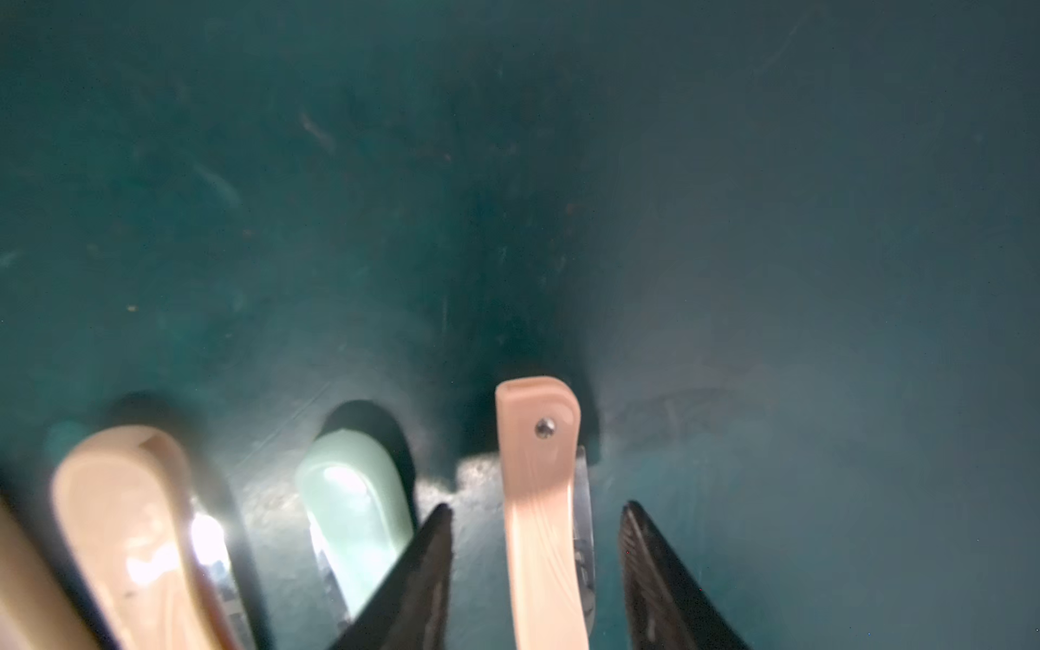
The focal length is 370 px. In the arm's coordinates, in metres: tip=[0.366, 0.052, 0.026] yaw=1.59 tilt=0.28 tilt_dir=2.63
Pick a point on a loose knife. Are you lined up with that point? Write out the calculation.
Loose knife: at (538, 428)
Going straight down, the gripper lands at: (523, 529)
Error right in the image ~ 0.003 m
Error up in the image ~ 0.026 m
Image right, in the arm's axes = (cos(yaw), sin(yaw)) = (cos(1.59), sin(1.59)) = (-0.019, 1.000)
Image up, in the arm's axes = (-sin(yaw), cos(yaw)) = (-1.000, -0.019)
Move = error right * image right + error up * image up = 0.003 * (-0.019, 1.000) + 0.026 * (-1.000, -0.019) = (-0.026, 0.003) m
Target = tip + move = (0.366, 0.052) + (-0.026, 0.003) = (0.340, 0.055) m
Length of the move = sqrt((-0.026)**2 + 0.003**2) = 0.026 m
Lined up (within 0.02 m)? 0.026 >= 0.02, so no
